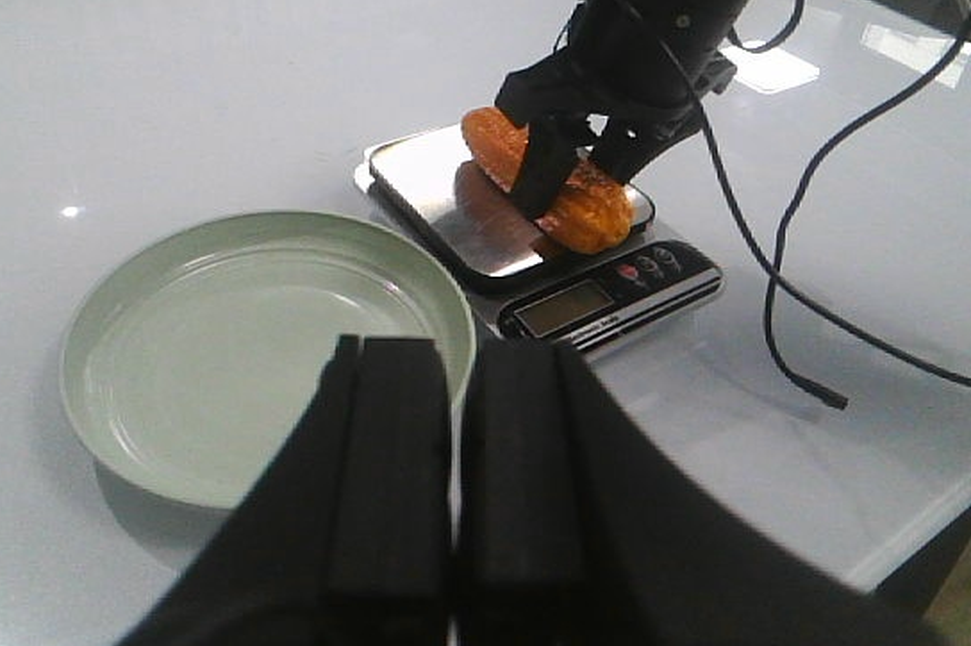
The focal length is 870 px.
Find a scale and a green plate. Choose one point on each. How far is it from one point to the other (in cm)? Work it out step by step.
Scale: pixel (531, 288), depth ~ 47.8 cm
Green plate: pixel (197, 352), depth ~ 44.5 cm
Gap across the image ~ 17.4 cm
Depth gap = 47.8 - 44.5 = 3.3 cm
Distance = sqrt(gap across the image**2 + depth gap**2) = sqrt(17.4**2 + 3.3**2) = 17.7 cm
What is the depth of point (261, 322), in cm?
46.7
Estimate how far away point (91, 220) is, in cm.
54.0
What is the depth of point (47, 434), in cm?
41.0
